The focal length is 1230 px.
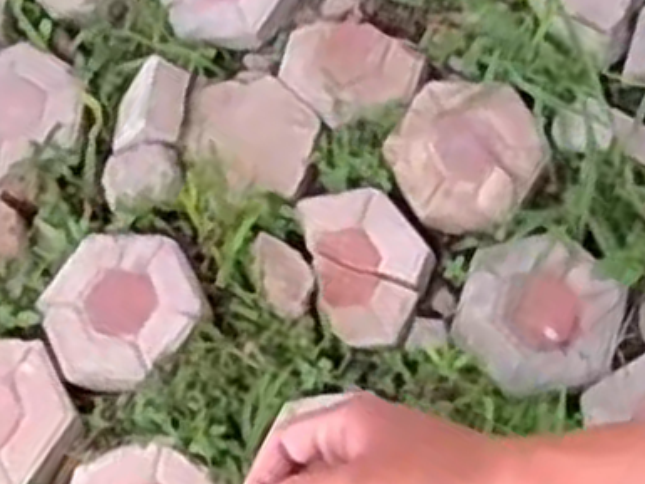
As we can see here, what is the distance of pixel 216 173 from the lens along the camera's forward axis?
1620 mm

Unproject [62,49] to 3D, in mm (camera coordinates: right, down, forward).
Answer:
(-362, -270, 1708)

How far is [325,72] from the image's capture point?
1.673m

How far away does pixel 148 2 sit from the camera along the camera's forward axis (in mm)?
1693

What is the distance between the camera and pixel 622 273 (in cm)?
150.8

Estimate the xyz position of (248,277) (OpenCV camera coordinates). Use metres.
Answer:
(-0.094, 0.044, 1.571)

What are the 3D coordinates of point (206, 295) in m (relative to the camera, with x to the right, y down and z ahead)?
(-0.146, 0.066, 1.560)

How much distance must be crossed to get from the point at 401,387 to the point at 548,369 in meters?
0.180

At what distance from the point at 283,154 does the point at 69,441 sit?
45.0 cm

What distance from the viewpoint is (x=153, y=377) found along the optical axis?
1.510 metres

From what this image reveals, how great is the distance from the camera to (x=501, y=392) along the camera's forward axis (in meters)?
1.502

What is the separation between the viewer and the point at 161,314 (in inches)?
60.57

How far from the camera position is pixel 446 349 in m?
1.524

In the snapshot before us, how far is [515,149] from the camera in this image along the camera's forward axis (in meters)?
1.591

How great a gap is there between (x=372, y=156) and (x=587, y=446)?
1110mm
